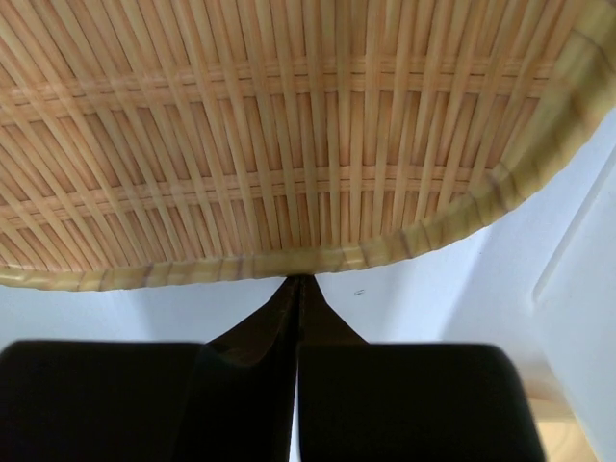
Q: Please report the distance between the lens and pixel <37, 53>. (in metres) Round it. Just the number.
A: 0.10
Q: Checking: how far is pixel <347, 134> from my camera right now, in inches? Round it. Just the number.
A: 4
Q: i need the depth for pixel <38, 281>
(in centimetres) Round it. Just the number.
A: 14
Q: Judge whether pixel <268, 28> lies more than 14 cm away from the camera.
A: no
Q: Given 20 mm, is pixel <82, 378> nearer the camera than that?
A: no
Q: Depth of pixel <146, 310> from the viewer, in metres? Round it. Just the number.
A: 0.15
